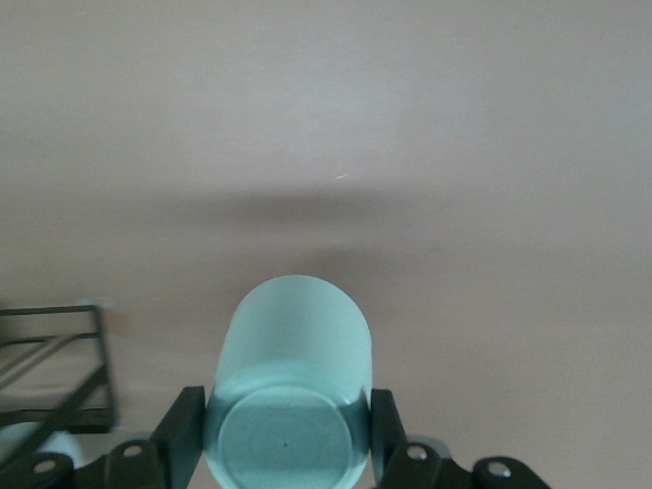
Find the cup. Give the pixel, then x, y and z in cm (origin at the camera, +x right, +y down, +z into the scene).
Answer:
(293,363), at (-1.1, 3.9, 14.4)

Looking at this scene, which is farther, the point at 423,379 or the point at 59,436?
the point at 423,379

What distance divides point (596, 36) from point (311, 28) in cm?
24.2

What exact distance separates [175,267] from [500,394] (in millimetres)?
345

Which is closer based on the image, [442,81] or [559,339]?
[442,81]

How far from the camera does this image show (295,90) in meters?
0.377

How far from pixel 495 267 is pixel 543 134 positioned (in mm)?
126

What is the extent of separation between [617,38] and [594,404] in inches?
13.79

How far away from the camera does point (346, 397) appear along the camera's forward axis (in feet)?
0.462

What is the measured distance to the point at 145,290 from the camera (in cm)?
41.0

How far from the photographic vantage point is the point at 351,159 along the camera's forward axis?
1.283 feet

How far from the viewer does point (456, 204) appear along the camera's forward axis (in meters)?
0.403

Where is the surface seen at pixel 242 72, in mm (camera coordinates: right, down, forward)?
(-70, -146, 372)

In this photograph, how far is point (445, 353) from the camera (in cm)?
43.5

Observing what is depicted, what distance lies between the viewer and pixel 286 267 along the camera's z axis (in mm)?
410

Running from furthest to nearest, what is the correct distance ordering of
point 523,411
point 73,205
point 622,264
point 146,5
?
1. point 523,411
2. point 622,264
3. point 73,205
4. point 146,5

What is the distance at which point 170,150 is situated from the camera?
15.10 inches

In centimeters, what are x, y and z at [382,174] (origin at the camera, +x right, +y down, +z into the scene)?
(5.1, -6.2, 39.5)
